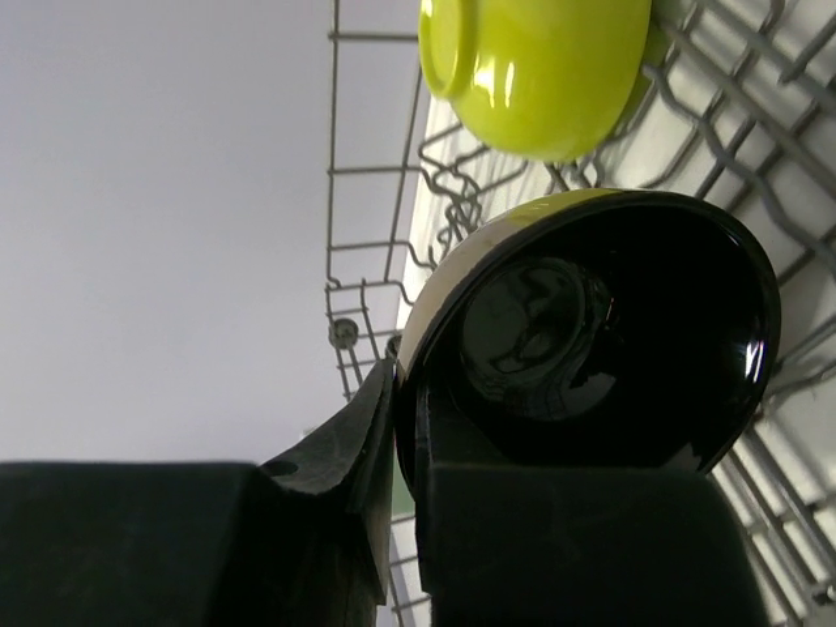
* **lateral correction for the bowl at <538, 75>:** Right
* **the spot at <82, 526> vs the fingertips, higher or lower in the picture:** Lower
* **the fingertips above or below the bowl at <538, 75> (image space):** Below
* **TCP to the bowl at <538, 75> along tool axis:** 10.9 cm
